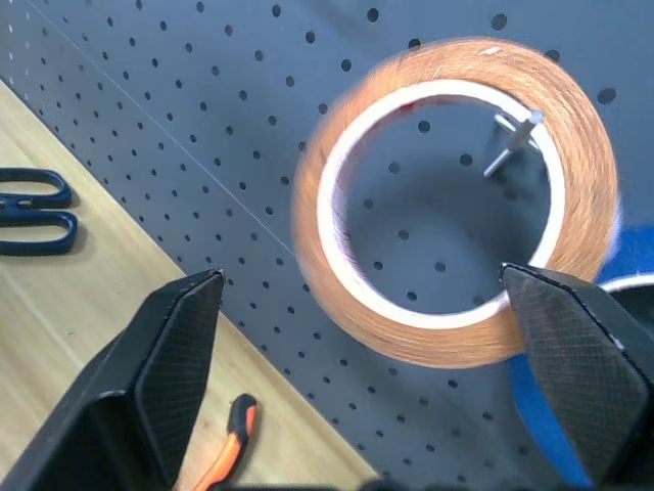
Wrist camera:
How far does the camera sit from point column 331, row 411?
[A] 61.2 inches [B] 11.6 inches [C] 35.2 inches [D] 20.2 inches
[B] 11.6 inches

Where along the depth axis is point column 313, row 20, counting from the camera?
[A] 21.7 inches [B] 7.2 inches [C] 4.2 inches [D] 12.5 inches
[B] 7.2 inches

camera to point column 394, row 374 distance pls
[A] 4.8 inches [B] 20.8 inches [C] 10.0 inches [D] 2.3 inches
[C] 10.0 inches

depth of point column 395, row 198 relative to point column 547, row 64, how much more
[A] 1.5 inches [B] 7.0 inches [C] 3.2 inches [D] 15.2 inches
[C] 3.2 inches

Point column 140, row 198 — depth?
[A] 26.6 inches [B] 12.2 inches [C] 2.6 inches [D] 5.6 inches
[B] 12.2 inches

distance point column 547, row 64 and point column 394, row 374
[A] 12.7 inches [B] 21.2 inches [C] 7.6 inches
[C] 7.6 inches

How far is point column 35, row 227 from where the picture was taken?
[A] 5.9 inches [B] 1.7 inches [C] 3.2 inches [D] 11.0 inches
[D] 11.0 inches

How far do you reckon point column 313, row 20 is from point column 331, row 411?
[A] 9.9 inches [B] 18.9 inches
[A] 9.9 inches

